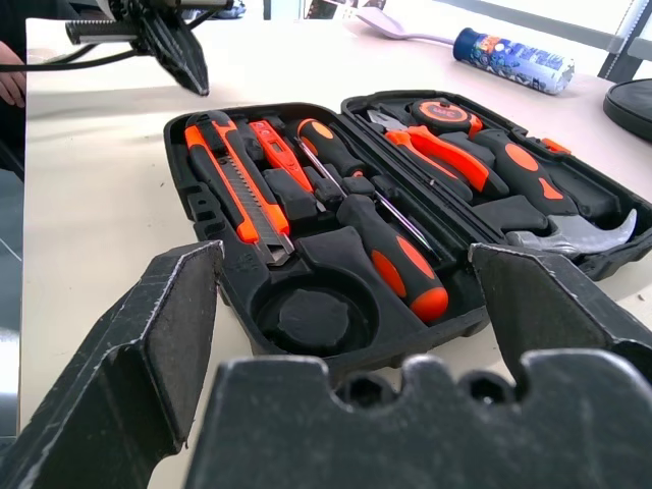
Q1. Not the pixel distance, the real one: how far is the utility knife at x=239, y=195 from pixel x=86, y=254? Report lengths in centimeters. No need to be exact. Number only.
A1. 9

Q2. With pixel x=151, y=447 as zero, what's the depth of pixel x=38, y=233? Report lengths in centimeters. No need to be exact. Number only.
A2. 17

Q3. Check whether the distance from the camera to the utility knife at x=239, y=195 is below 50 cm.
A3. Yes

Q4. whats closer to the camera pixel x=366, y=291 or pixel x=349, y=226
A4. pixel x=366, y=291

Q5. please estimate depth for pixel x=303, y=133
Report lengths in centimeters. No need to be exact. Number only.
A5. 32

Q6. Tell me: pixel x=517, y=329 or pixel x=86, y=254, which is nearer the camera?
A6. pixel x=517, y=329

